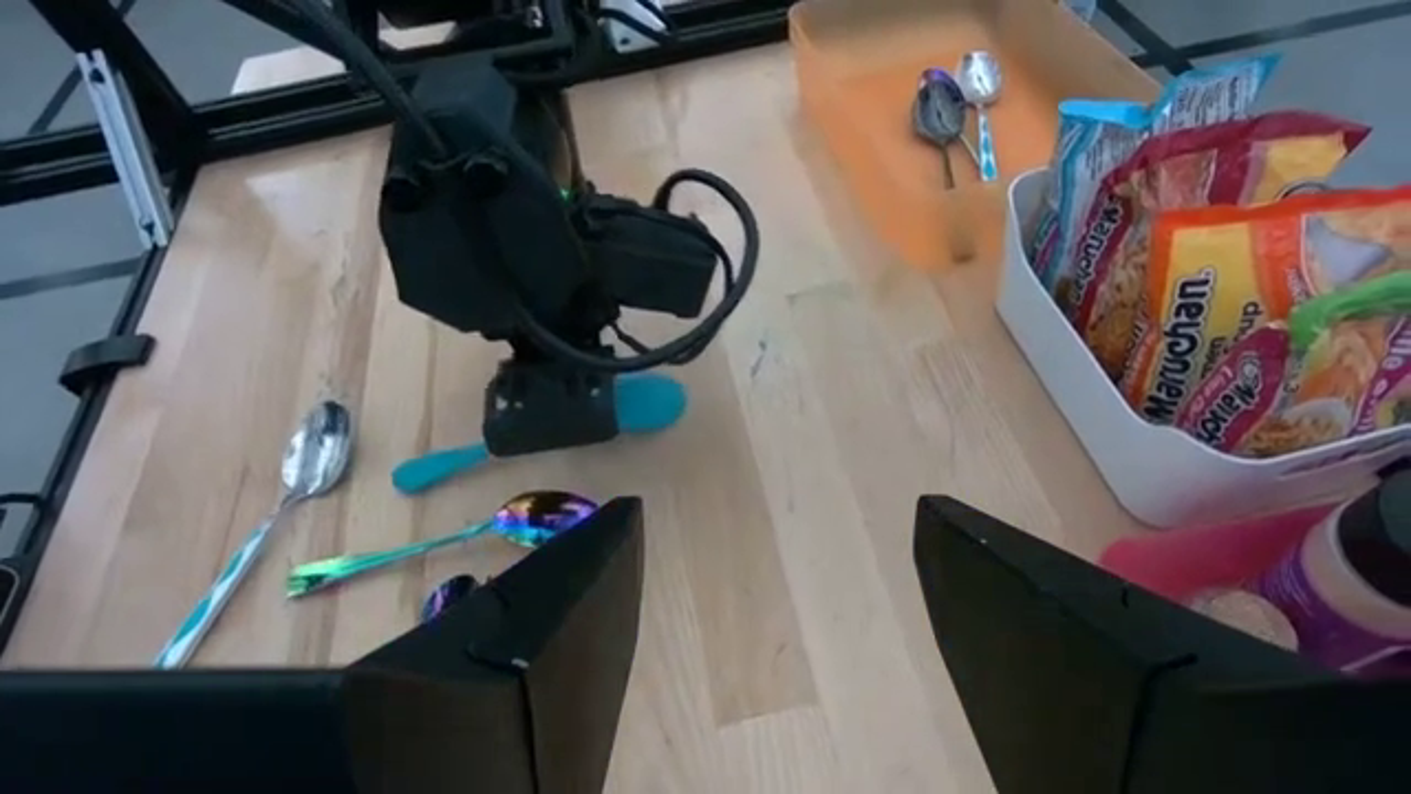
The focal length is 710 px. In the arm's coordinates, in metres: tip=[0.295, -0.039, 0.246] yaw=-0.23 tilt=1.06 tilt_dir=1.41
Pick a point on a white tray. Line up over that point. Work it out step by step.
White tray: at (1182, 484)
Spot straight below the gripper: below the image
Offset right in the image ≈ 0.173 m
Offset up in the image ≈ 0.116 m
Image right, in the arm's axes = (cos(yaw), sin(yaw)) = (cos(-0.23), sin(-0.23)) = (0.974, -0.228)
Image up, in the arm's axes = (-sin(yaw), cos(yaw)) = (0.228, 0.974)
Move = offset right · image right + offset up · image up = 0.173 · (0.974, -0.228) + 0.116 · (0.228, 0.974) = (0.195, 0.074) m
Target = tip + move = (0.295, -0.039) + (0.195, 0.074) = (0.490, 0.035) m
Distance to move = √(0.195² + 0.074²) = 0.209 m
Lined up already (within 0.02 m)? 0.209 ≥ 0.02, so no
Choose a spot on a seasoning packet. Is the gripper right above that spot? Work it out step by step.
Seasoning packet: at (1242, 162)
Spot straight below the gripper: below the image
Offset right in the image ≈ 0.220 m
Offset up in the image ≈ 0.233 m
Image right, in the arm's axes = (cos(yaw), sin(yaw)) = (cos(-0.23), sin(-0.23)) = (0.974, -0.228)
Image up, in the arm's axes = (-sin(yaw), cos(yaw)) = (0.228, 0.974)
Move = offset right · image right + offset up · image up = 0.220 · (0.974, -0.228) + 0.233 · (0.228, 0.974) = (0.267, 0.177) m
Target = tip + move = (0.295, -0.039) + (0.267, 0.177) = (0.562, 0.138) m
Distance to move = √(0.267² + 0.177²) = 0.320 m
Lined up (within 0.02 m)? 0.320 ≥ 0.02, so no
